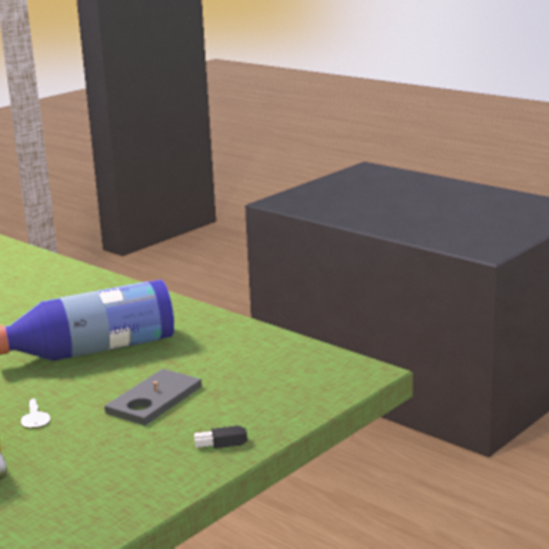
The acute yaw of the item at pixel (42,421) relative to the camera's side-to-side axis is 76°.
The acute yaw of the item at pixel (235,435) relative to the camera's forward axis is 82°.
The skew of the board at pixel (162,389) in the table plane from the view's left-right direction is 57°.
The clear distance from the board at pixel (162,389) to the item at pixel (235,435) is 2.3 inches.
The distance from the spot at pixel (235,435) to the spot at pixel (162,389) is 4.8 inches.
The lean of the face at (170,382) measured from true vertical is 90°.
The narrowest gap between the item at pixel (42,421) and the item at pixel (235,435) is 5.7 inches.
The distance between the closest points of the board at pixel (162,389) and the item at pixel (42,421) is 2.0 inches.
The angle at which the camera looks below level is 21°.
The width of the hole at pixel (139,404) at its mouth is 1.0 inches.
